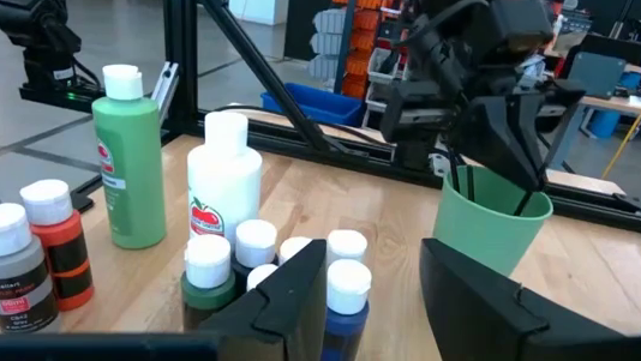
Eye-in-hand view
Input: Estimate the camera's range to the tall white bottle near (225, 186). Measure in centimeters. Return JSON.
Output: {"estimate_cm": 25.4}
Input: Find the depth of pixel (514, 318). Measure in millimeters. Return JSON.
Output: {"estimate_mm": 61}
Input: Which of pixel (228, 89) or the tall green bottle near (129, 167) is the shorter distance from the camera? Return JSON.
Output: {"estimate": "tall green bottle near (129, 167)"}
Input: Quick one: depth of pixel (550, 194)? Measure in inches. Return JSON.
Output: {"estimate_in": 22.3}
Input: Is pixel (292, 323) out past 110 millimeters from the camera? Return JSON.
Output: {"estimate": false}
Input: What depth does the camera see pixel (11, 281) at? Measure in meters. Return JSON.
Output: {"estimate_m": 0.245}
